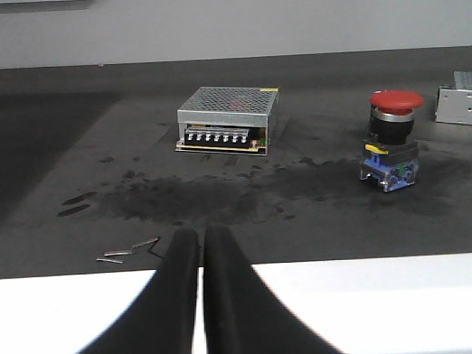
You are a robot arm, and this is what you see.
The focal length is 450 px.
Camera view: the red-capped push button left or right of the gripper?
right
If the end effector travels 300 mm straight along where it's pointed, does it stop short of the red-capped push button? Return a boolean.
false
